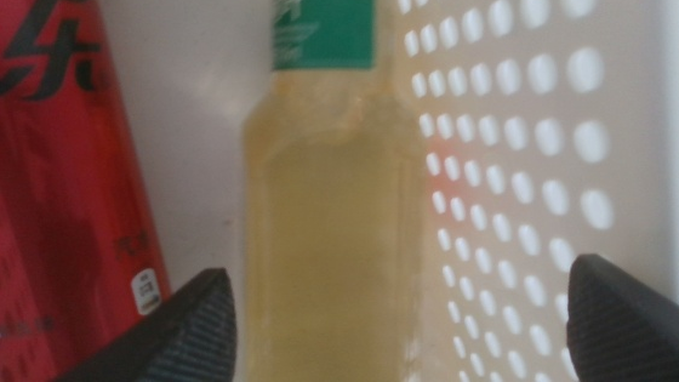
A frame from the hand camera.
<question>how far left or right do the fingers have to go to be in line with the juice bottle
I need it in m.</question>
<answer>0.02m left.</answer>
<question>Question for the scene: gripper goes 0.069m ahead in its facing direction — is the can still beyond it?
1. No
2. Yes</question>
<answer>1</answer>
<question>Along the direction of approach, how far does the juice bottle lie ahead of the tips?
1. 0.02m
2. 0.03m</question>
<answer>2</answer>
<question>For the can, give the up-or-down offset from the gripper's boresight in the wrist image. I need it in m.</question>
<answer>0.02m up.</answer>
